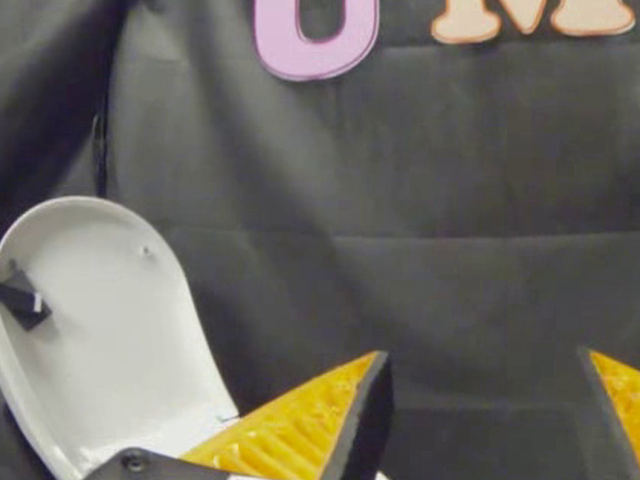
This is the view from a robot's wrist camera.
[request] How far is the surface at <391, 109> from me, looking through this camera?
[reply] 0.771 m
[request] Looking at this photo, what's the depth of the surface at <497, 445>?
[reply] 0.794 m
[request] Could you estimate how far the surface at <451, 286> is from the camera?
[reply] 0.783 m
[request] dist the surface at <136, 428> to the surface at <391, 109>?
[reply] 0.703 m
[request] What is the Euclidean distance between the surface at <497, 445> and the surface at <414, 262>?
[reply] 0.413 m
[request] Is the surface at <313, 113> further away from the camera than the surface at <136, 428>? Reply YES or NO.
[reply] YES
